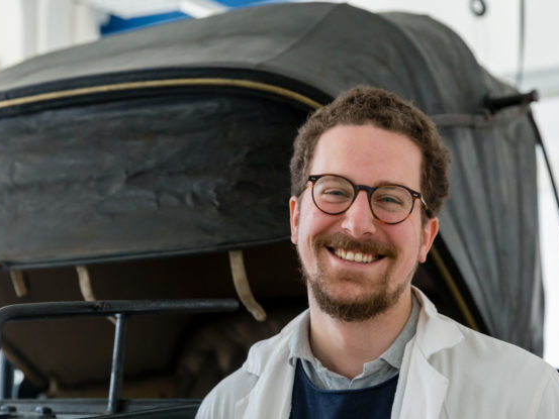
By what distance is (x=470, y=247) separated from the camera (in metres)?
2.21

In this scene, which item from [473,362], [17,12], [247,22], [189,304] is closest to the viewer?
[473,362]

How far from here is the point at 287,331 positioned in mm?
1671

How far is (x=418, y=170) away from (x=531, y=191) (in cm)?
127

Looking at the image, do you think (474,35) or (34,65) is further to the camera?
(474,35)

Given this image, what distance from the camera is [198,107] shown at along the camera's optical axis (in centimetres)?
202

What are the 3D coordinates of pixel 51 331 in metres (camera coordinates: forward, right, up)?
(2.77, -0.70, -0.38)

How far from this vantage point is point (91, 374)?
283cm

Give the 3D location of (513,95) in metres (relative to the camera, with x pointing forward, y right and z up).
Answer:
(2.48, 0.64, 0.31)

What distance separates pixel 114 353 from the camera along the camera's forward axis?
1.74 m

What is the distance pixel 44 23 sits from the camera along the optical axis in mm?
7330

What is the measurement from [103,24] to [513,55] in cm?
357

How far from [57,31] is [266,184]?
5838 millimetres

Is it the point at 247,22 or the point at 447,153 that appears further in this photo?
the point at 247,22

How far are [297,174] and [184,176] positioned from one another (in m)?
0.51

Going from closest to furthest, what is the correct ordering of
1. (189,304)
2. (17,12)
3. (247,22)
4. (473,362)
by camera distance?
(473,362) → (189,304) → (247,22) → (17,12)

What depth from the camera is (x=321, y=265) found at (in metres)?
1.48

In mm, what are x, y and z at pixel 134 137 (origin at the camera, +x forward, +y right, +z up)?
(2111, -339, 168)

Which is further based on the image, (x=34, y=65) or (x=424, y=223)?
(x=34, y=65)

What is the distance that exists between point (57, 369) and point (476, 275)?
1408 millimetres

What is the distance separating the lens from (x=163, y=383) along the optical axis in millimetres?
2822

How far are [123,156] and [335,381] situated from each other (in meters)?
0.88

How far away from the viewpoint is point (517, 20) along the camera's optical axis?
770 centimetres
